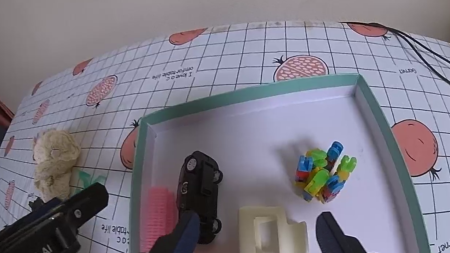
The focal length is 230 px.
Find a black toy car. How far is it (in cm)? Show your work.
Location: (201, 175)
Endpoints: (176, 196), (217, 197)
Apparent size = √((217 - 176)² + (197 - 196)²) = 41 px
Physical size ≈ 3.3 cm
Depth = focal length · physical size / apparent size = 230 · 3.3 / 41 = 18.5 cm
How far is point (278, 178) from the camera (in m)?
0.192
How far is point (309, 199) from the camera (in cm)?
16.7
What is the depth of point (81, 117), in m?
0.290
